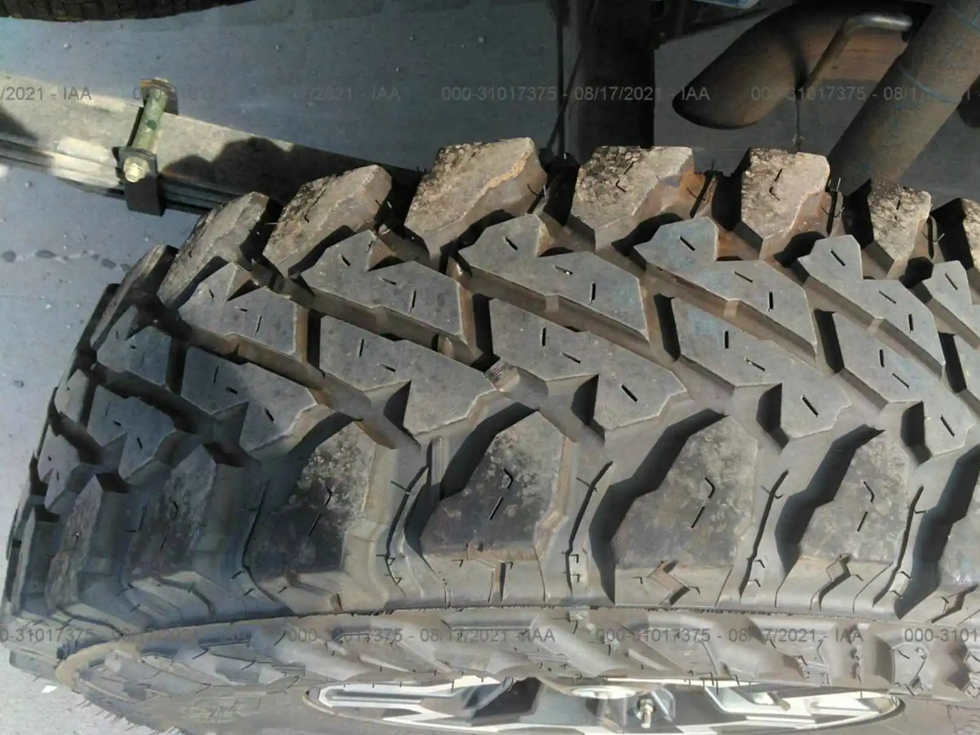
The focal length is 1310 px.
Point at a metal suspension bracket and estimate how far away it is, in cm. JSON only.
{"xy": [144, 148], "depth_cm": 96.5}
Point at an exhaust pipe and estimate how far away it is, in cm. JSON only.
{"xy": [788, 61], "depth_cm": 110.1}
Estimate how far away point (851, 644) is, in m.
0.903
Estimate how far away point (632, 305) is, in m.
0.868
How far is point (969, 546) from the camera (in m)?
0.858
